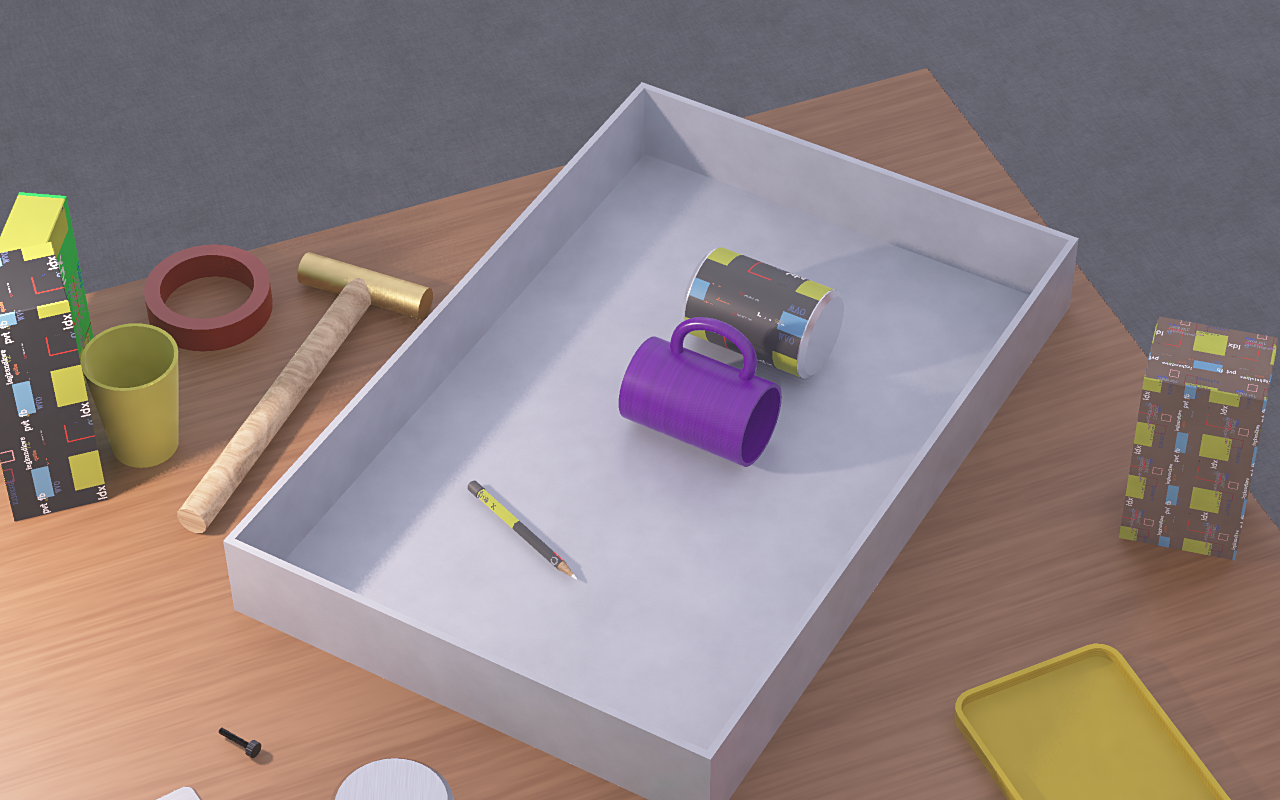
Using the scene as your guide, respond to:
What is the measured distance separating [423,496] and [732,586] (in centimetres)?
25.1

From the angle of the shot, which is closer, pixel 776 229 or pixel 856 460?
pixel 856 460

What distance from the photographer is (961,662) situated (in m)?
2.13

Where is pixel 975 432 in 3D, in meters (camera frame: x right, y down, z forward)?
(0.258, 0.025, 2.270)

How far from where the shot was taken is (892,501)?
2137 mm

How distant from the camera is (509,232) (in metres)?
2.35

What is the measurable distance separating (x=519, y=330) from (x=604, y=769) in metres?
0.46

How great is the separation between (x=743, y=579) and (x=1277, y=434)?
1.18m

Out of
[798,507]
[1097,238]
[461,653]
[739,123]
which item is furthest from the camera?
[1097,238]

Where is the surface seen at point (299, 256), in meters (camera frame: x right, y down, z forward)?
(-0.282, -0.119, 2.441)

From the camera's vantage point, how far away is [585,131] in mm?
3551

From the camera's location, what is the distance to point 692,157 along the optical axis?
98.36 inches

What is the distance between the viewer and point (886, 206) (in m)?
2.42

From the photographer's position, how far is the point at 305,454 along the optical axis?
2175mm

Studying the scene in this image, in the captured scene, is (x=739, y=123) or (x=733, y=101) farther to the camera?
(x=733, y=101)

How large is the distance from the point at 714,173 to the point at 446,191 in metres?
1.02

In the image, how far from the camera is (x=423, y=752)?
2072mm

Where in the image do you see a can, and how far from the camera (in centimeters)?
[766,310], 229.0 centimeters
